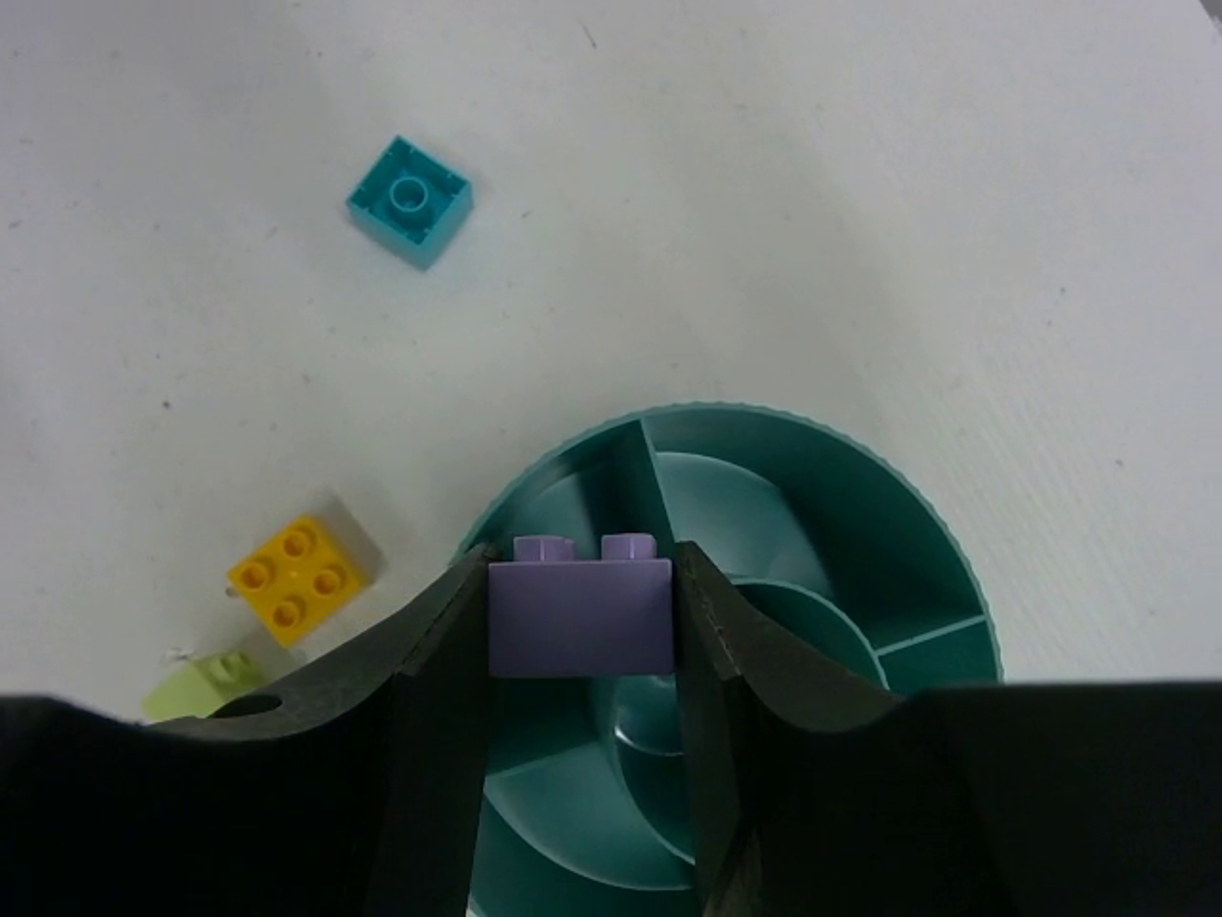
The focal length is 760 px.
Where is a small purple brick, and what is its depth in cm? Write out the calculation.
Location: (583, 612)
Edge pixels: (580, 558), (580, 677)
Apparent size = 677 − 558 = 119 px
Real size ≈ 2.0 cm
Depth = focal length × real size ÷ apparent size = 760 × 2.0 ÷ 119 = 12.8 cm
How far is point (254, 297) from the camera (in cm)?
27.4
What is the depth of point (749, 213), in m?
0.303
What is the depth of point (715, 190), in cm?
30.3
